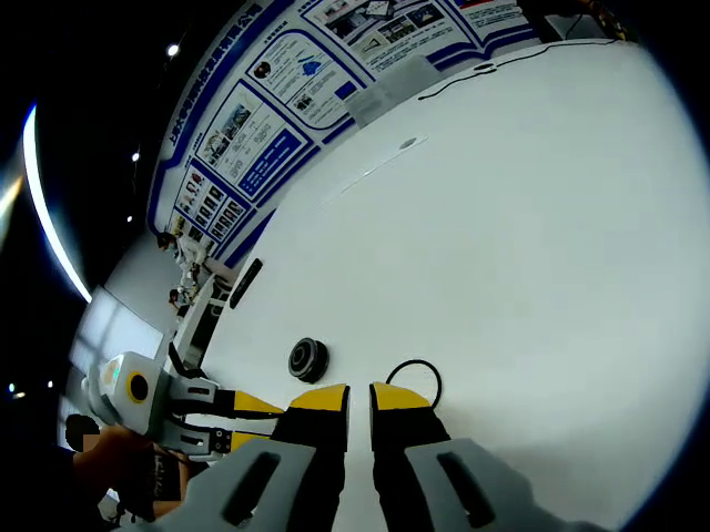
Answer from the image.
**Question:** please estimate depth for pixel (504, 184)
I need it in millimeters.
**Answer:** Around 182 mm.

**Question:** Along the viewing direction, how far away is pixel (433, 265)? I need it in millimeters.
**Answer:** It's roughly 192 mm from the lens.

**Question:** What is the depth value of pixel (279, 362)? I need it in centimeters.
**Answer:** The camera is 27 cm from pixel (279, 362).

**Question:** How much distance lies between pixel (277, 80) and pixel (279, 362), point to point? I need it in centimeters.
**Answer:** Around 226 cm.

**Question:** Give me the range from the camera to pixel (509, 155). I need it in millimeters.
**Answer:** Roughly 194 mm from the viewpoint.

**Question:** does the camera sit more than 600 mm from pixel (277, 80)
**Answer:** yes

